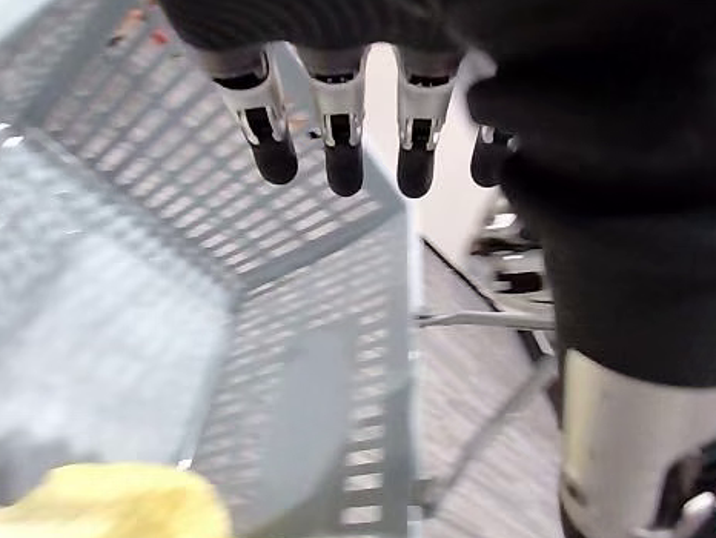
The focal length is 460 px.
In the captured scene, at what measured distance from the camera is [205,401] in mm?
376

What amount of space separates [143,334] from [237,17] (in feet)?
1.023

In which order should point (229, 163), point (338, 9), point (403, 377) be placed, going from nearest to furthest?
point (338, 9) < point (403, 377) < point (229, 163)

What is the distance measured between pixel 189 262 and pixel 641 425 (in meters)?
0.379

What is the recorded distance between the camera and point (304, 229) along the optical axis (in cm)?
40.0

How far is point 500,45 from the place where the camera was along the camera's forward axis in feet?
0.204

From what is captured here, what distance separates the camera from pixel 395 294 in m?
0.328

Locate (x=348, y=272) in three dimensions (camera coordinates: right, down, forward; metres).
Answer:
(-0.007, 0.004, 0.376)

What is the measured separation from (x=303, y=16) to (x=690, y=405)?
11.1 centimetres

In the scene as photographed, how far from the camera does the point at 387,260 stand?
35.4 cm

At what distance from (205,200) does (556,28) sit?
367 millimetres

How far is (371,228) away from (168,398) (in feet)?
0.669

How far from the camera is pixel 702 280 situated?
0.207 feet

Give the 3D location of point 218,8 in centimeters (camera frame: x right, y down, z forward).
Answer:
(-2.6, -5.0, 9.6)

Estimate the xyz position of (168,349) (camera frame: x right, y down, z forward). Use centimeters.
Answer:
(-14.6, 6.3, 37.0)

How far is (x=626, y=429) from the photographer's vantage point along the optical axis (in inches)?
3.94

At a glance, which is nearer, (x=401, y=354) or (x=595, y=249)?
(x=595, y=249)

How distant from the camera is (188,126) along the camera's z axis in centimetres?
35.3

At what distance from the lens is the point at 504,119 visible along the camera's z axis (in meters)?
0.068

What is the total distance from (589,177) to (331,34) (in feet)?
0.205

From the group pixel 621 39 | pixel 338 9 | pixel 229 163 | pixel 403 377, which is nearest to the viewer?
pixel 621 39

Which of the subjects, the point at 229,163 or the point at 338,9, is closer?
the point at 338,9

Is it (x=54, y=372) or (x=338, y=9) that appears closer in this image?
(x=338, y=9)
